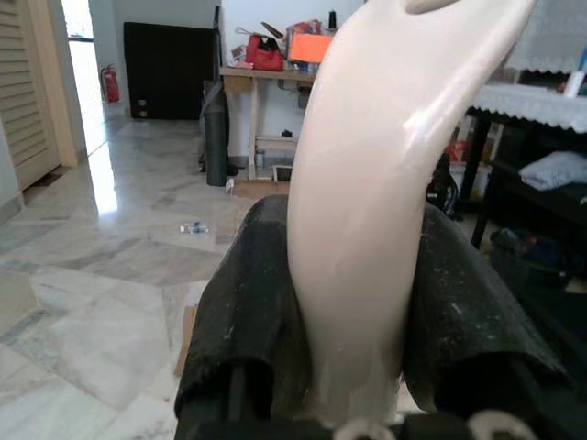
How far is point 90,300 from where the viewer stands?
126.2 cm

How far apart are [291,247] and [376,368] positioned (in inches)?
1.03

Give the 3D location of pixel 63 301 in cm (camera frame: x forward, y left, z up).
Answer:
(124.8, 77.3, -29.4)

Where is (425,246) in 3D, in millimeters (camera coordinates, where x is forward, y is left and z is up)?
(64, -23, -6)

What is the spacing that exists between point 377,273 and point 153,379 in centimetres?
110.6

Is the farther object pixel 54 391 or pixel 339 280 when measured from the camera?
pixel 54 391

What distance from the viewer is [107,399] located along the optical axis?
933mm

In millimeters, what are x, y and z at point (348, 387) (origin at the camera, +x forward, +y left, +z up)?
(65, -10, -30)

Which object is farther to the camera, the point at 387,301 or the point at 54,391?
the point at 54,391

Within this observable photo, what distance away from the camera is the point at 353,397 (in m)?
0.065

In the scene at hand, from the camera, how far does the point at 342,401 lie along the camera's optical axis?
66 mm

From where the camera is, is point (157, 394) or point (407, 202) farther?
point (157, 394)

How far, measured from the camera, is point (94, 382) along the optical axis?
973mm

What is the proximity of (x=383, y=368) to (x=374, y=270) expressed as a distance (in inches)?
0.81

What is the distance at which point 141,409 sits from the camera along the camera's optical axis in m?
0.916

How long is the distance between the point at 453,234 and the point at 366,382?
0.031m

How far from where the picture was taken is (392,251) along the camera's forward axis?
0.180 ft

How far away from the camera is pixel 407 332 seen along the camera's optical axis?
0.206 feet

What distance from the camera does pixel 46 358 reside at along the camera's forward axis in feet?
3.378
